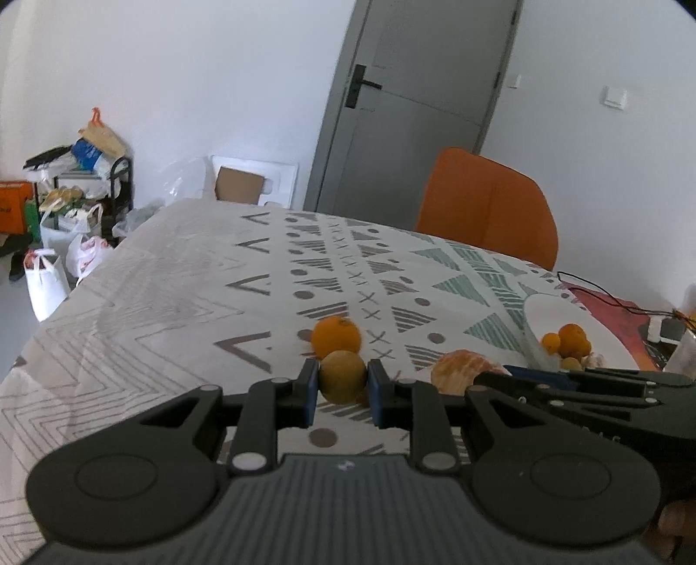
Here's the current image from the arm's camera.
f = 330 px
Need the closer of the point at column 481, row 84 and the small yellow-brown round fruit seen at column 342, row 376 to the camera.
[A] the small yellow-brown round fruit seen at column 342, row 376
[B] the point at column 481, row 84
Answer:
[A]
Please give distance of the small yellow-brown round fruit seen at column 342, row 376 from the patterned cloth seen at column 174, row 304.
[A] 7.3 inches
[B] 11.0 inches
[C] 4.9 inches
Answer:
[A]
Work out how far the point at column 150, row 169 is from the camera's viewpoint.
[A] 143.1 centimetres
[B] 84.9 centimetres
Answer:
[A]
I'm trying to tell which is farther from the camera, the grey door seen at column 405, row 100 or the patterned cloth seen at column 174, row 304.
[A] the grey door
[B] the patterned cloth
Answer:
[A]
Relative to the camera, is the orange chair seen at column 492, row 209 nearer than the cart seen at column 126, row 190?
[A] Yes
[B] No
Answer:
[A]
